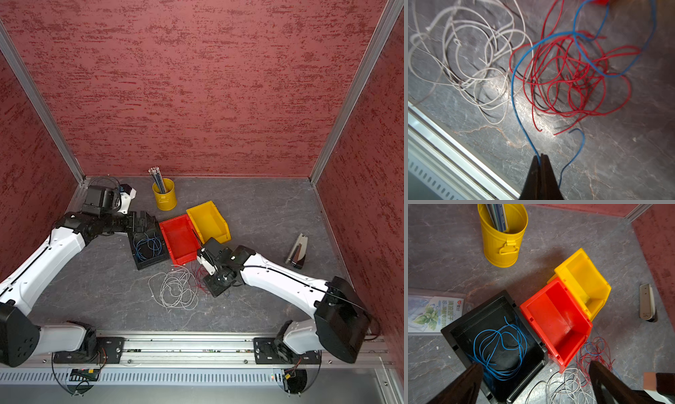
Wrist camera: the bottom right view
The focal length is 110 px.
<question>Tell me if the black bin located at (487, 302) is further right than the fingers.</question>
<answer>no</answer>
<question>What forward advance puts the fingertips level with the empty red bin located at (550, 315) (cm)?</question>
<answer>The empty red bin located at (550, 315) is 21.3 cm ahead.</answer>
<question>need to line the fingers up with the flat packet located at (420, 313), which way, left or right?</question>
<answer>Left, no doubt.</answer>
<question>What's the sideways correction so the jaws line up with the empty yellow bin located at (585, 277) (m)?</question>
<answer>Around 0.154 m to the right.</answer>
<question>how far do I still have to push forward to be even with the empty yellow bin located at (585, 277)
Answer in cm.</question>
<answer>28.7 cm more.</answer>
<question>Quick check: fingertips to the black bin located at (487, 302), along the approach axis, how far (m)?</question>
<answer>About 0.120 m.</answer>
